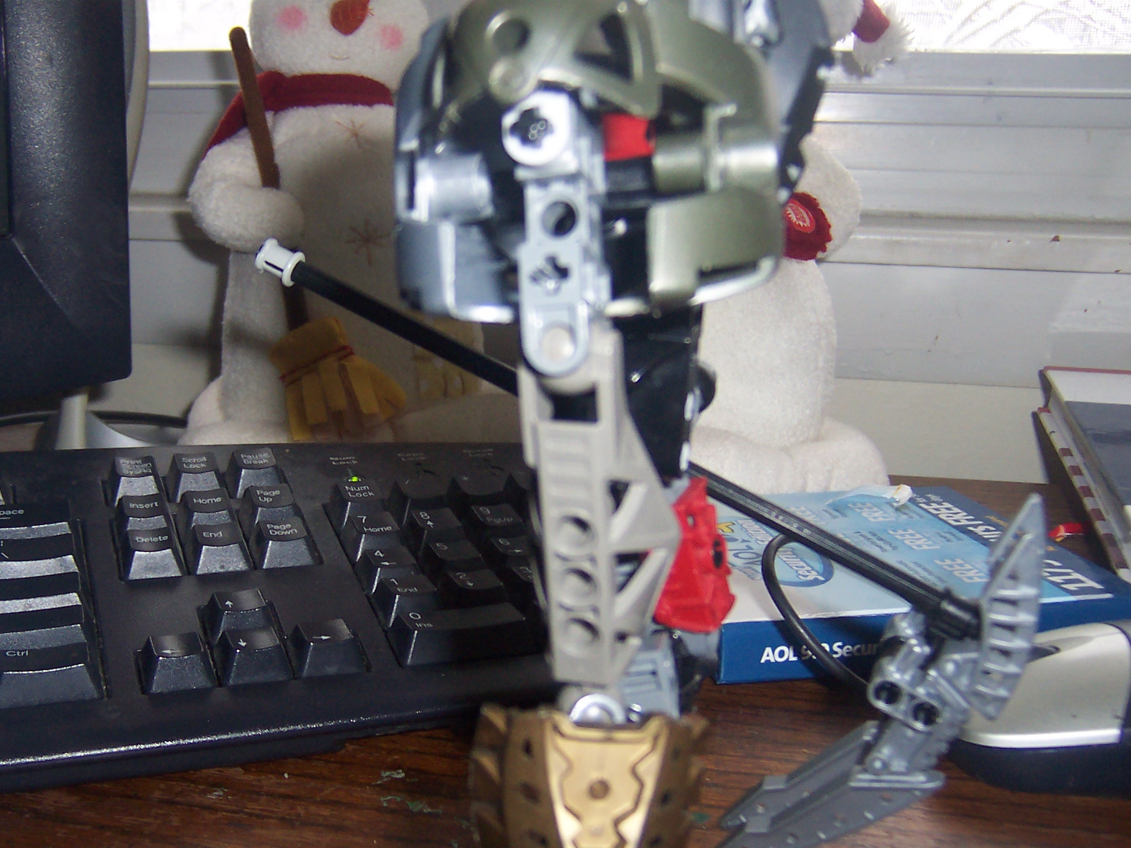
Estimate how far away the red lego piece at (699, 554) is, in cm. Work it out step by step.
Opposite edges: (705, 478), (679, 629)
Actual size: about 2.7 cm
Size in pixels = sqrt((705 - 679)^2 + (629 - 478)^2) = 153 px
Focal length: about 1370 px
Distance from the camera = focal length * actual size / size in pixels = 1370 * 2.7 / 153 = 24.2 cm
